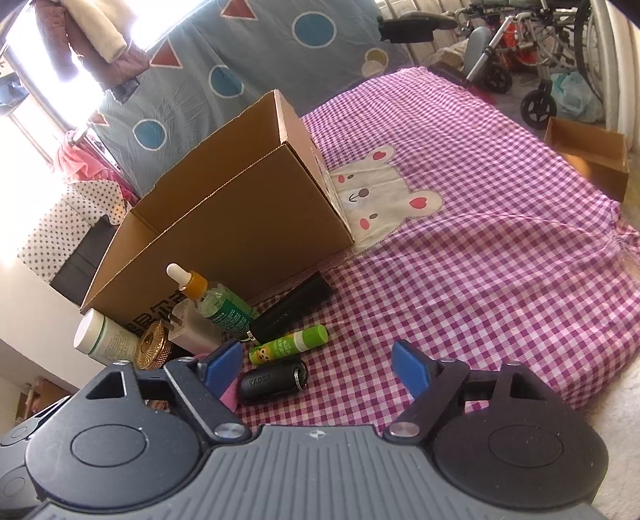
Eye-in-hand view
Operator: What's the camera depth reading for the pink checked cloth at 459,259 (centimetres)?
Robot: 19.2
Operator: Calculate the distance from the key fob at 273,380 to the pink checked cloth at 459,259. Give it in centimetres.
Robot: 15.5
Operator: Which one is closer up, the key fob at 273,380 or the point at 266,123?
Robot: key fob at 273,380
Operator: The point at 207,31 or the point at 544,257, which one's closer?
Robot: point at 544,257
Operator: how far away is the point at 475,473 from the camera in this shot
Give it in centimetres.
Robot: 4.0
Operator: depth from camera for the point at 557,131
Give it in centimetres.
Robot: 65.2
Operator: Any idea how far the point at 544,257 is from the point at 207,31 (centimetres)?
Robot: 158.8
